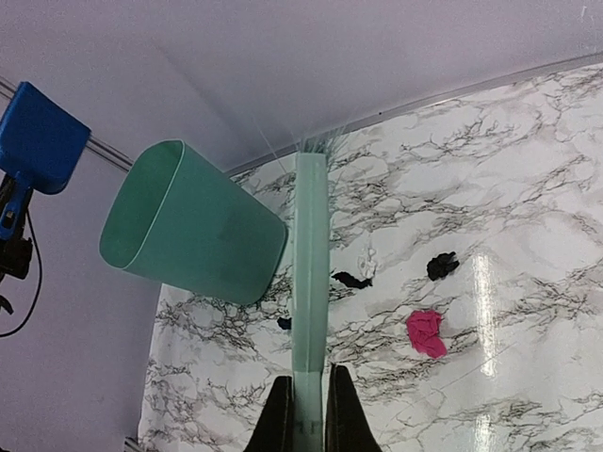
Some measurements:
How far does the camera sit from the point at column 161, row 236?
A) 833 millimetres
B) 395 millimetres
B)
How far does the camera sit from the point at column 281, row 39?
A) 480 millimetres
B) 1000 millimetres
A)
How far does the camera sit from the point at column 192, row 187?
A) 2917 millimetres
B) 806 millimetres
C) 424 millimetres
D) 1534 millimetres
C)
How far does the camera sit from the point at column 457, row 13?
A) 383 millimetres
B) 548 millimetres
A)
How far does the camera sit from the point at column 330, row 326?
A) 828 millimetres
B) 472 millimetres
B)
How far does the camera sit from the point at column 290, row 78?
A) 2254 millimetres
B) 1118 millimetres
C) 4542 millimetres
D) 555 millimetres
D)
